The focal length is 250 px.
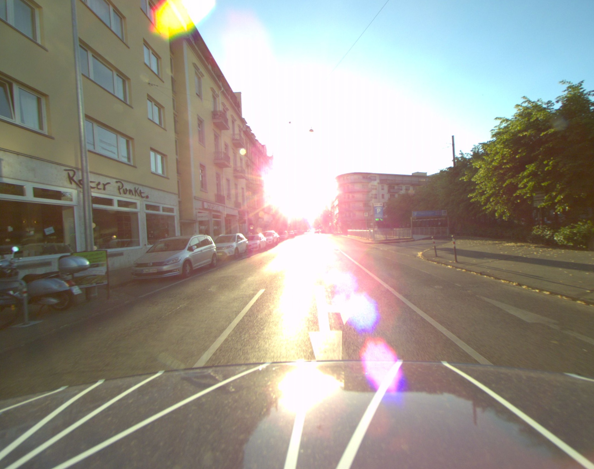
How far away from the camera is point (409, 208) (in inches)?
1660

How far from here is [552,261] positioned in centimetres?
877

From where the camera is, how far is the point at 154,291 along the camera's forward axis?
8388mm

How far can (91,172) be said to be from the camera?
1139 centimetres

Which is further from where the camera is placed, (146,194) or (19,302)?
(146,194)

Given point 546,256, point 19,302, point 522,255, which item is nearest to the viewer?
point 19,302

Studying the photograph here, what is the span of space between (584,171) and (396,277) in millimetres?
9973

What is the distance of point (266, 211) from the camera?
163 ft

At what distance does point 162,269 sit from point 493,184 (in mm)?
18229

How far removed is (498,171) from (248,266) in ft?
50.8

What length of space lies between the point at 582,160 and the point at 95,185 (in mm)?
20970

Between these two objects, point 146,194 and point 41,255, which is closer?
point 41,255

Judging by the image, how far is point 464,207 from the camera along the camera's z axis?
21248mm

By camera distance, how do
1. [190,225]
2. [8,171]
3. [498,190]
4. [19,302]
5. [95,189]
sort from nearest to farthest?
1. [19,302]
2. [8,171]
3. [95,189]
4. [498,190]
5. [190,225]

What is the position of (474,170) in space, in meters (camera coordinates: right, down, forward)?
(13.49, -4.83, 18.35)

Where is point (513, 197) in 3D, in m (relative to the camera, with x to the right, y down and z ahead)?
(12.80, -2.21, 14.19)

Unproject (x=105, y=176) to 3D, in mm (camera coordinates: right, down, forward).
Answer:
(-8625, -2649, 12157)

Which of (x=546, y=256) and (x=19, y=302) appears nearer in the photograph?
(x=19, y=302)

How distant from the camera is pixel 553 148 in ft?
36.6

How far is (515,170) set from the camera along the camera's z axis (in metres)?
13.1

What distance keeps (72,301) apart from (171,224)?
12680 mm

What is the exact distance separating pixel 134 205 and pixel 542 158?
67.8 feet

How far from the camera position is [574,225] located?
11455mm
